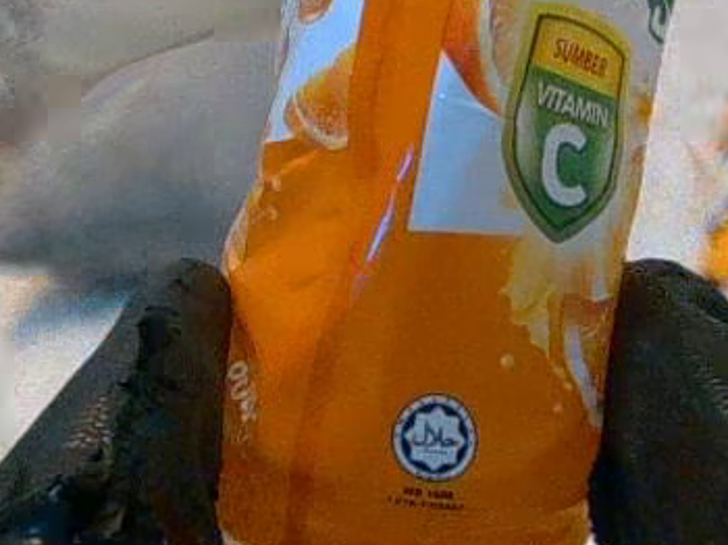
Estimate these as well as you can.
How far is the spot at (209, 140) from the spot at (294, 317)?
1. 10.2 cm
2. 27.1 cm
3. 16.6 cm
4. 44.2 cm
4
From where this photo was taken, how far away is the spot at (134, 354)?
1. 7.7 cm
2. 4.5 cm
1
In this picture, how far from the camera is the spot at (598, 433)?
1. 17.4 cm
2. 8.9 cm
2
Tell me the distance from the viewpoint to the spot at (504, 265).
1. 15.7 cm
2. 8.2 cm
2
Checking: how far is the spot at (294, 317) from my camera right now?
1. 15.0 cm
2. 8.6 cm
2
